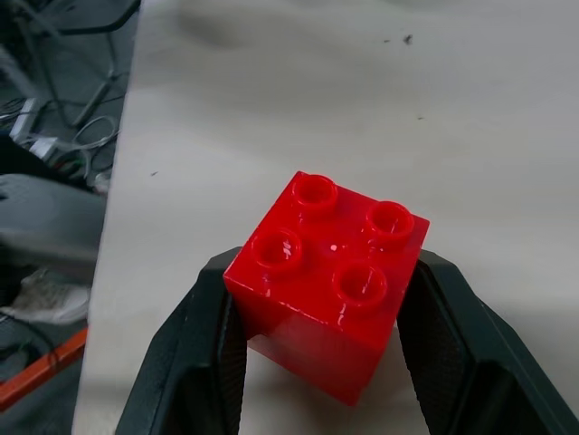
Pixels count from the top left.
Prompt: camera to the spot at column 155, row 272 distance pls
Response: The spot at column 155, row 272 sits about 126 millimeters away.

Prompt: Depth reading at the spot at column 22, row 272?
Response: I'd estimate 352 millimeters.

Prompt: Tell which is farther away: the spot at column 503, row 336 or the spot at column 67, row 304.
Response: The spot at column 67, row 304 is farther.

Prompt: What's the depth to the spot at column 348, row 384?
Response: I'd estimate 80 millimeters.

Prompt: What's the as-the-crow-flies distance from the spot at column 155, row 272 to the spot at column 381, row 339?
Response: About 88 millimeters.

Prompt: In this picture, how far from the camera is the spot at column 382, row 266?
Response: Its depth is about 73 millimeters.

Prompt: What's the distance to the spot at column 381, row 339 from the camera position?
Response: I'd estimate 65 millimeters.

